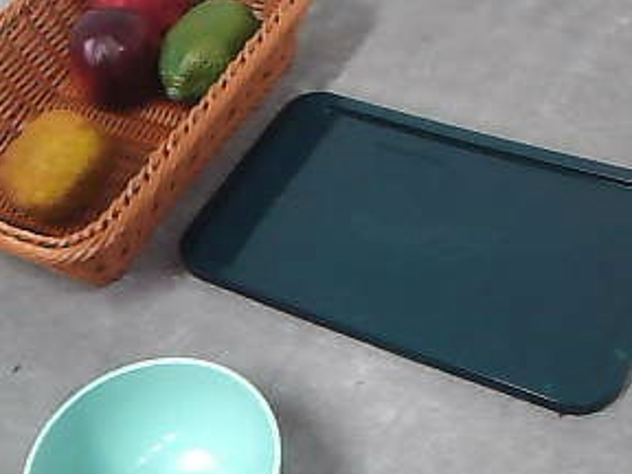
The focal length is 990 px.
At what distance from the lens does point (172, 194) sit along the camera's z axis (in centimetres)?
60.3

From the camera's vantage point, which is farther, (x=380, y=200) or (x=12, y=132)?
(x=12, y=132)

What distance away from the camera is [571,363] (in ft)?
1.627

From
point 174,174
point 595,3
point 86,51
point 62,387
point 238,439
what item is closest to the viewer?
point 238,439

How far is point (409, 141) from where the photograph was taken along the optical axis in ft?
2.046

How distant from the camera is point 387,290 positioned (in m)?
0.546

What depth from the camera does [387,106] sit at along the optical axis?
0.651 m

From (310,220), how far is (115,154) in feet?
0.465

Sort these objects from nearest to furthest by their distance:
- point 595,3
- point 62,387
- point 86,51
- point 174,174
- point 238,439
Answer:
point 238,439 < point 62,387 < point 174,174 < point 86,51 < point 595,3

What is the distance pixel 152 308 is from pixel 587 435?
0.250 m

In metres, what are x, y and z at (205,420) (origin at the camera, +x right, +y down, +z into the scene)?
(-0.056, 0.092, 0.488)

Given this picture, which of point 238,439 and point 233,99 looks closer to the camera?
point 238,439

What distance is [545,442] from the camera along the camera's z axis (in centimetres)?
47.4

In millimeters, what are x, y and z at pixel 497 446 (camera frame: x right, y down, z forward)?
(88, 102, 476)

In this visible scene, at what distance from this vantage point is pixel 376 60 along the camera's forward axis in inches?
26.94

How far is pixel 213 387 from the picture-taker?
48.0 cm

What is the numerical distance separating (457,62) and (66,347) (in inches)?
12.39

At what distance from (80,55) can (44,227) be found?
11.4 centimetres

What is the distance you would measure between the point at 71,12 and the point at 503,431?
42.4 centimetres

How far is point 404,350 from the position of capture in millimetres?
518

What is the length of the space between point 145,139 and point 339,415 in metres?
0.246

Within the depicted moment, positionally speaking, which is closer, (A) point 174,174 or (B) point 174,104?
(A) point 174,174

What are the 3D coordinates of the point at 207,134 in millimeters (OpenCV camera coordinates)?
(-66, -62, 612)
